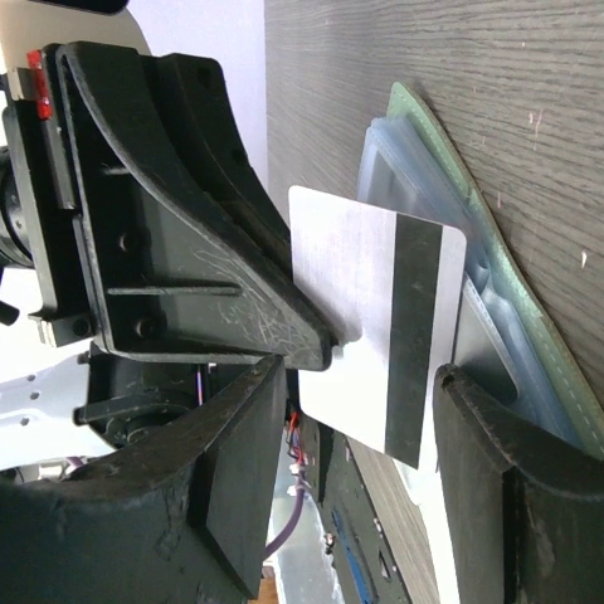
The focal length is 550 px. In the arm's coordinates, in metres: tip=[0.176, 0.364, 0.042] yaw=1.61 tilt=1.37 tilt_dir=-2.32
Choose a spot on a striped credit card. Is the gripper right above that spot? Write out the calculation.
Striped credit card: at (376, 257)
Where the gripper would land: (402, 371)
Gap right in the picture: about 0.002 m
Gap up in the picture: about 0.032 m
Picture right, in the arm's axes = (cos(yaw), sin(yaw)) = (cos(1.61), sin(1.61)) = (-0.039, 0.999)
Picture up, in the arm's axes = (-sin(yaw), cos(yaw)) = (-0.999, -0.039)
Move = gap right * picture right + gap up * picture up = 0.002 * (-0.039, 0.999) + 0.032 * (-0.999, -0.039) = (-0.032, 0.001) m
Target = tip + move = (0.176, 0.364) + (-0.032, 0.001) = (0.144, 0.365) m
Distance to move = sqrt((-0.032)^2 + 0.001^2) = 0.032 m
Lined up (within 0.02 m)? 0.032 >= 0.02, so no
